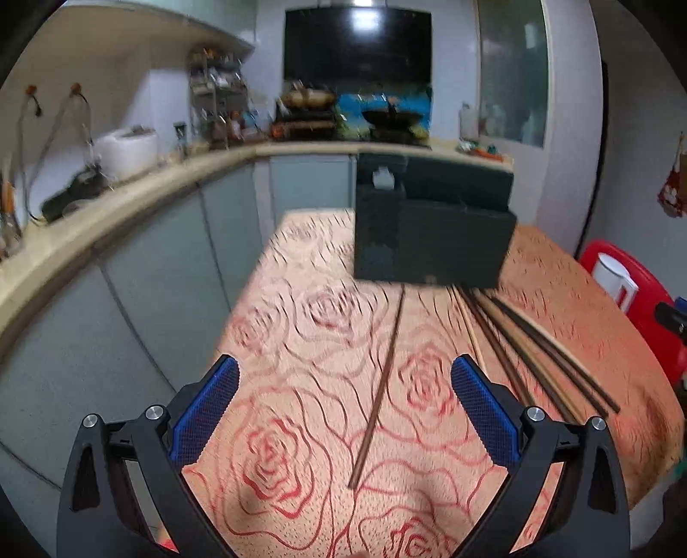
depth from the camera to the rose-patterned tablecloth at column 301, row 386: 21.8 cm
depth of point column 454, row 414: 19.1 cm
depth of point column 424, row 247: 31.1 cm
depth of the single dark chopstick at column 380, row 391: 21.5 cm
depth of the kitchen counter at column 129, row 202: 40.9 cm
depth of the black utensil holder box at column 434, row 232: 29.8 cm
